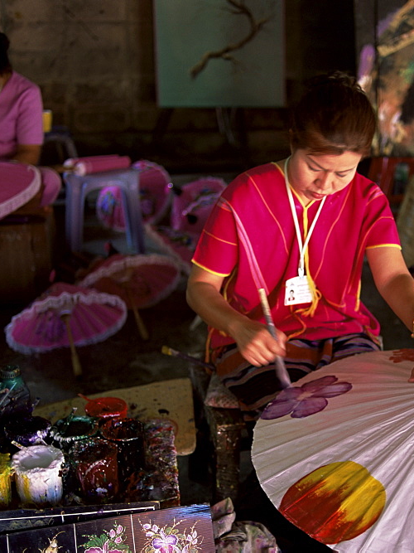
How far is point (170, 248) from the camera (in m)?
4.477
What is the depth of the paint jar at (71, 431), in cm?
171.1
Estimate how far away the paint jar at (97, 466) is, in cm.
159.2
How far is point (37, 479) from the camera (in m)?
1.520
